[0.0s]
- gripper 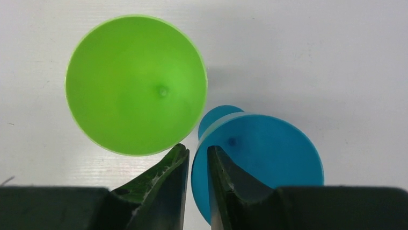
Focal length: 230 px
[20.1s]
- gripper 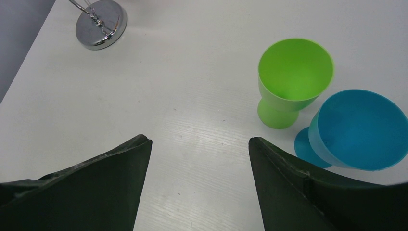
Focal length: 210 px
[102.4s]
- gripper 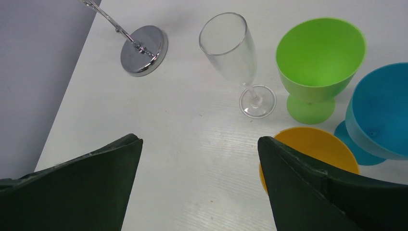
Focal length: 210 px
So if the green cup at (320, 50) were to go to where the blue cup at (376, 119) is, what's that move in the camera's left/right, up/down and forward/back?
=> 7.1 cm right; 8.3 cm down; 0.4 cm forward.
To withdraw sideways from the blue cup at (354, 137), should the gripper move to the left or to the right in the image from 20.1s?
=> Left.
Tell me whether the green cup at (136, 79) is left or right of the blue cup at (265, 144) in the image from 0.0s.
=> Left.
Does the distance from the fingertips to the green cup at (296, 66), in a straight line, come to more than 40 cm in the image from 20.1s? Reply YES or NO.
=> NO.
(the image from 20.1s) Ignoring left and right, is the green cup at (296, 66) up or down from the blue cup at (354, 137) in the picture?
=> Up.
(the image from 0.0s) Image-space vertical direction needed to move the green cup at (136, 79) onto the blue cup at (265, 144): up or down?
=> Down.
